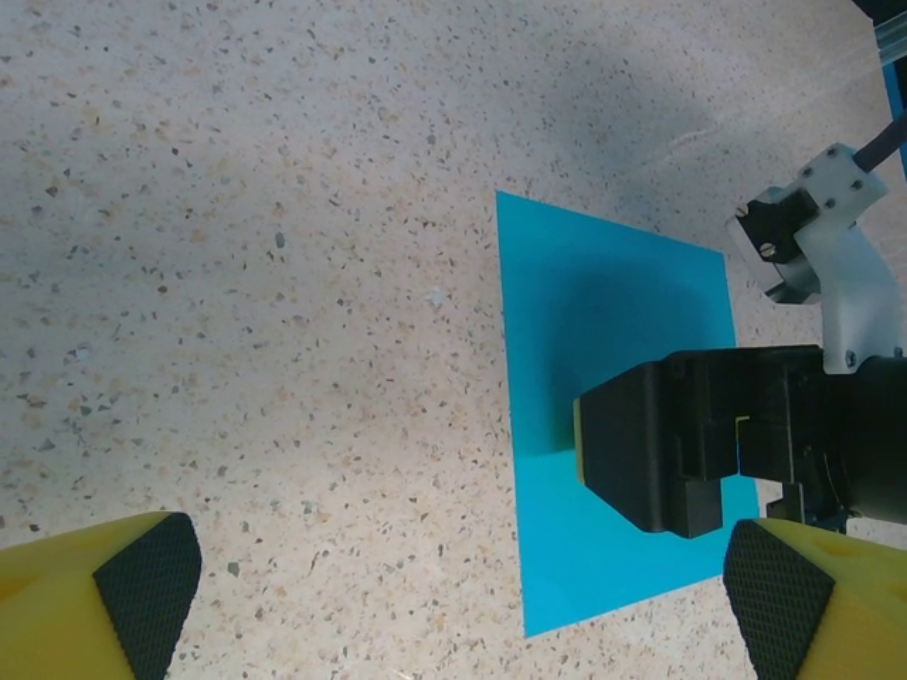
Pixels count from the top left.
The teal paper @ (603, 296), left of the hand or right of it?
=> Right
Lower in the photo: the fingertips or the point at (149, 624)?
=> The point at (149, 624)
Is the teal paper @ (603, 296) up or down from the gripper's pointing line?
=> Down
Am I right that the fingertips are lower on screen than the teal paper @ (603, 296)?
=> Yes
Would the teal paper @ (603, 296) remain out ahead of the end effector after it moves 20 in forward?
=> No
